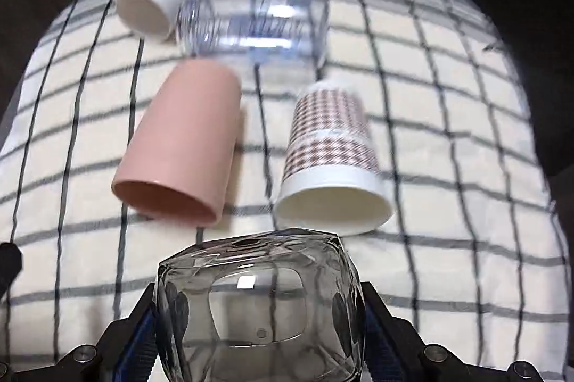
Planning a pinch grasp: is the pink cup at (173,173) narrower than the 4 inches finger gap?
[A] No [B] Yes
B
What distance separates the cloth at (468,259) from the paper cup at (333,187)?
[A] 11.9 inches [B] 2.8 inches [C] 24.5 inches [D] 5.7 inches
D
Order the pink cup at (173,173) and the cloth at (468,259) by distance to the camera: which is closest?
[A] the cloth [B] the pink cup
B
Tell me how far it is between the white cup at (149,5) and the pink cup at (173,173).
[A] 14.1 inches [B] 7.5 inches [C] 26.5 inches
B
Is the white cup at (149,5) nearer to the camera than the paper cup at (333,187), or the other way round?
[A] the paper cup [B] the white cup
A
